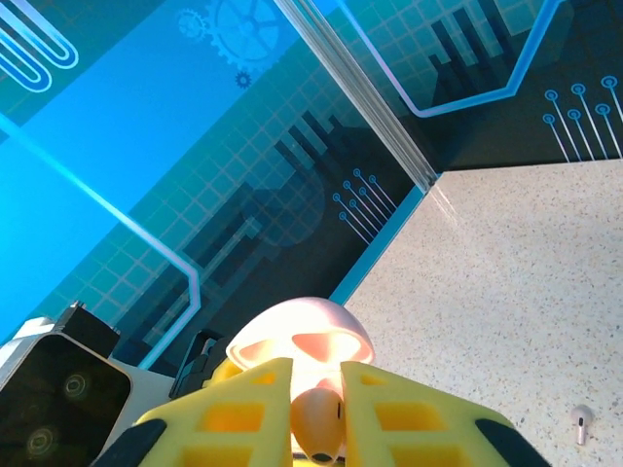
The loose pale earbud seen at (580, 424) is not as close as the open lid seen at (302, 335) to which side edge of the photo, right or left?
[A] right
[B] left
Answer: B
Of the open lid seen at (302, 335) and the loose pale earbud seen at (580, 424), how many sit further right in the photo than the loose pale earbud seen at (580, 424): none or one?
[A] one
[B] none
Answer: B
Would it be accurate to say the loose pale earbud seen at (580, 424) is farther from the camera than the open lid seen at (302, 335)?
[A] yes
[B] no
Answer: A
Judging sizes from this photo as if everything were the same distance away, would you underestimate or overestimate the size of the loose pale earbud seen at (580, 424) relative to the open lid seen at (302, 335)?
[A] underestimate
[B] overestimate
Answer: A
